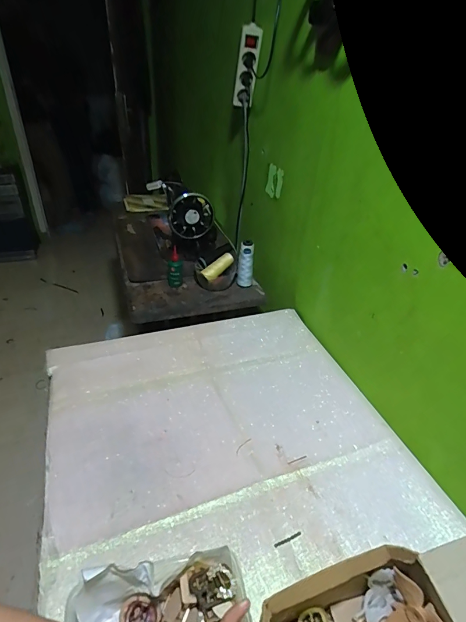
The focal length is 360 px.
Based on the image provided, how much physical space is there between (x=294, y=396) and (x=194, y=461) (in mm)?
242

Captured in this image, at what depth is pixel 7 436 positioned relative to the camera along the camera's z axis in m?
1.443

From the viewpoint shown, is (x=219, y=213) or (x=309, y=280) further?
(x=219, y=213)

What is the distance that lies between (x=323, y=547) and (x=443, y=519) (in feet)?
0.617

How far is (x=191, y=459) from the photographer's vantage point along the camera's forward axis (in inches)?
23.93

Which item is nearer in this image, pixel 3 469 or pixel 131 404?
pixel 131 404

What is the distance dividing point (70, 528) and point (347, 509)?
1.343ft

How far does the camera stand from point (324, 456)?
0.621 metres

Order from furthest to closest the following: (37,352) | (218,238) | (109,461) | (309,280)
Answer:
(37,352) → (218,238) → (309,280) → (109,461)

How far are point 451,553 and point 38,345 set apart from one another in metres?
1.911

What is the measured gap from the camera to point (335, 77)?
656mm

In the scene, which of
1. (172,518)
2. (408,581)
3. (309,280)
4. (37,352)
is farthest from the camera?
(37,352)

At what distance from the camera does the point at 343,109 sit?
2.162ft

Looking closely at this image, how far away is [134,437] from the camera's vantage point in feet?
2.100

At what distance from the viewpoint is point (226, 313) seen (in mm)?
993

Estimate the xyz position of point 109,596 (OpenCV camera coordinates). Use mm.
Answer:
(-144, 332, 420)

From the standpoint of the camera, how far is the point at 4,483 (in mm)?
1288

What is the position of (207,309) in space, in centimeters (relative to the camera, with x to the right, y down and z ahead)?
(-6.8, -0.5, 98.6)

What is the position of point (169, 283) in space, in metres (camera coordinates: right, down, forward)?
(-0.181, -0.078, 1.030)

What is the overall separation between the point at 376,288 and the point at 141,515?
0.539 meters

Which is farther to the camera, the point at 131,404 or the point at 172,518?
the point at 131,404

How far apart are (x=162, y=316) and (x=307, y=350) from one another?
383 millimetres

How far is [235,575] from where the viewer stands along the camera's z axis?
43.0cm
